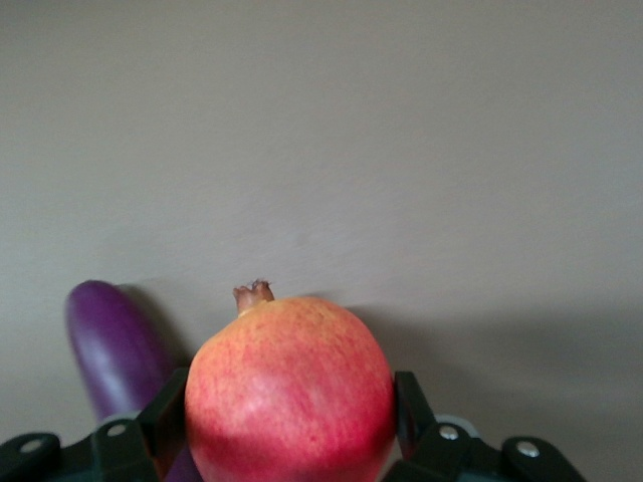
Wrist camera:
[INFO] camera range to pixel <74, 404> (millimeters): 227
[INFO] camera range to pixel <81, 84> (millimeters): 252
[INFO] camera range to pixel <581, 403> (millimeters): 170
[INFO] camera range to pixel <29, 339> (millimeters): 239
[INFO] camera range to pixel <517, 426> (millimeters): 174
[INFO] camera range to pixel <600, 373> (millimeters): 169
